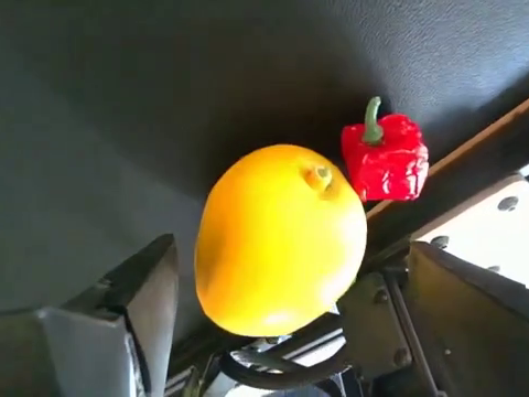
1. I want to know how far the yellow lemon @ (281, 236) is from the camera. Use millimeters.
The yellow lemon @ (281, 236) sits about 100 mm away.
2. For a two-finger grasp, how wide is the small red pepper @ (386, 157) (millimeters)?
24 mm wide.
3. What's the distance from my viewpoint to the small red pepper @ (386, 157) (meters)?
0.108 m from the camera.
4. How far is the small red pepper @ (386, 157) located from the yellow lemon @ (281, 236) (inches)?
The distance is about 1.6 in.
